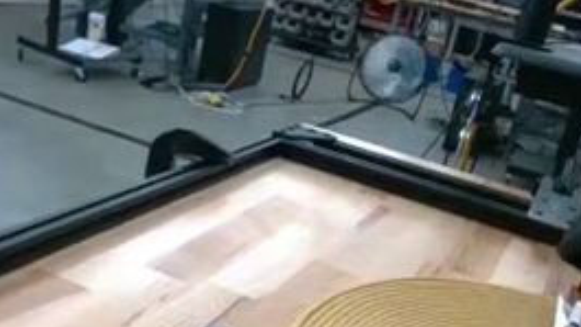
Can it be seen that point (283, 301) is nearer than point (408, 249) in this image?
Yes

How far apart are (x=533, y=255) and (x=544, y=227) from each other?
55mm

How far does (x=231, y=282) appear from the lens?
0.440m

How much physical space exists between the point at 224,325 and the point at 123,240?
0.369 feet

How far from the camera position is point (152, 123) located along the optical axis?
2.992 metres

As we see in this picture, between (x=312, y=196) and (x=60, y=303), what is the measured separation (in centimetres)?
25.9

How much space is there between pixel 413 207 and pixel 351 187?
58mm

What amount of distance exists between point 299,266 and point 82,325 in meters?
0.158

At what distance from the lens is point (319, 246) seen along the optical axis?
51.2cm

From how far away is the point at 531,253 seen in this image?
0.570 meters

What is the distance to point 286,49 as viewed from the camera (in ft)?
14.070

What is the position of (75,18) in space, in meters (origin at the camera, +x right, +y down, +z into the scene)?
(-1.120, -0.744, 3.779)

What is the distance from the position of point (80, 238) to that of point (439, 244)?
0.882ft

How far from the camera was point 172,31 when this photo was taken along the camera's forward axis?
3.667 m

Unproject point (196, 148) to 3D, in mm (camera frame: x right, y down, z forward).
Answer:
(-85, -13, 646)

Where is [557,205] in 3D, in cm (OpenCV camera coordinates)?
(24.0, 3.8, 63.9)

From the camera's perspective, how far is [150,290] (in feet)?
1.352

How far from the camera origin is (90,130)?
2836 mm

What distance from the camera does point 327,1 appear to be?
13.115 ft
